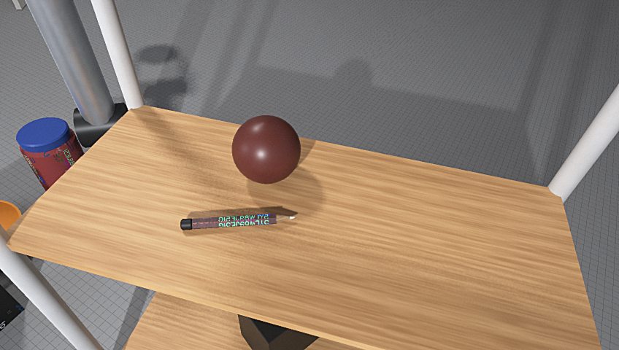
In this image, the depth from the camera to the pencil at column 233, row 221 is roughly 29.7 cm.
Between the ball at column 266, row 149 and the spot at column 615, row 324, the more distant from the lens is the spot at column 615, row 324.
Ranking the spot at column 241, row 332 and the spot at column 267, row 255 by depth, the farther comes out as the spot at column 241, row 332.
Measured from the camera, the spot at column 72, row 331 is 37.7 cm away.
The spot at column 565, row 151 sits 81.3 cm from the camera.
